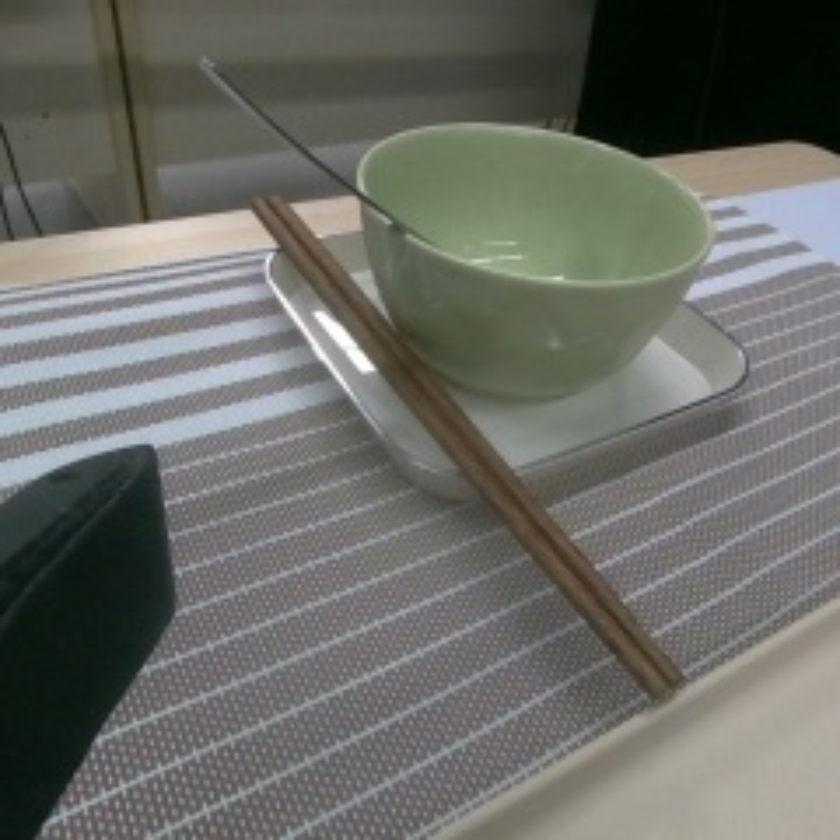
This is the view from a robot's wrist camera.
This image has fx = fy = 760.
Operator: How broad is the pale green bowl @ x=530, y=306 (m)?
Robot: 0.100
Operator: Depth of the pale green bowl @ x=530, y=306 from the viewer (m)?
Robot: 0.218
Operator: Which is farther out, the small white dish @ x=687, y=372 or the striped placemat @ x=376, y=673?
Robot: small white dish
